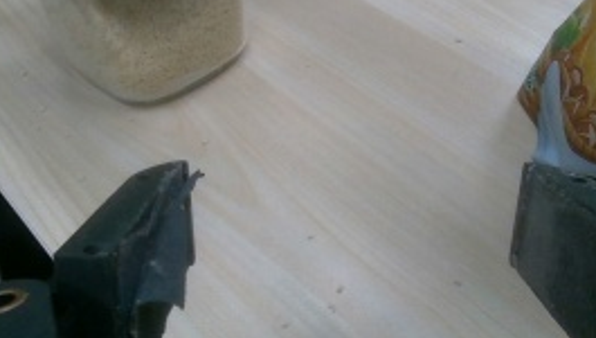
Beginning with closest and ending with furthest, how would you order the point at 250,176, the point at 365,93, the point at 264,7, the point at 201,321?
the point at 201,321 < the point at 250,176 < the point at 365,93 < the point at 264,7

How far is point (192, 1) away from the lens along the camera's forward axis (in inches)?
7.25

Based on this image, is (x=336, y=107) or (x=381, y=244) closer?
(x=381, y=244)

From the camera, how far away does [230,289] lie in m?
0.160

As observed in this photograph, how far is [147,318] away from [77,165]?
0.430 ft

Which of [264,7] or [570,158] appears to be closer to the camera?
[570,158]

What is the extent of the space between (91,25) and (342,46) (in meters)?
0.113

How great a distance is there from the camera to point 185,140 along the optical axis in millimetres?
197

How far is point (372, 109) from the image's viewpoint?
210 millimetres

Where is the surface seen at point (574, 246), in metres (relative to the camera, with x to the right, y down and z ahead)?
(0.048, 0.013, 0.083)

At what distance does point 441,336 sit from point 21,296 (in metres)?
0.124

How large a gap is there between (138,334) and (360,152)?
5.37 inches

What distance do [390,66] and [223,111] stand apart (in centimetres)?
8.1

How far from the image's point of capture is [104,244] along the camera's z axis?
0.223 ft

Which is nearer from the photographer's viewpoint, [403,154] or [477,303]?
[477,303]

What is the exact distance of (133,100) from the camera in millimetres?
206

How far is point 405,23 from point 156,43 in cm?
12.8

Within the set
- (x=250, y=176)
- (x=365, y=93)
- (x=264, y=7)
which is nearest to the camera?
(x=250, y=176)

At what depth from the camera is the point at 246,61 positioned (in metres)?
0.227

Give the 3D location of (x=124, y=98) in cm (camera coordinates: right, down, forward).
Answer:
(-7.3, -3.0, 20.6)

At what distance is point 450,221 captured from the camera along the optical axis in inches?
6.96

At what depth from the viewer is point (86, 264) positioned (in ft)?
0.212

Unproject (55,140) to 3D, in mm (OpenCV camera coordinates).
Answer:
(-97, -11, 196)
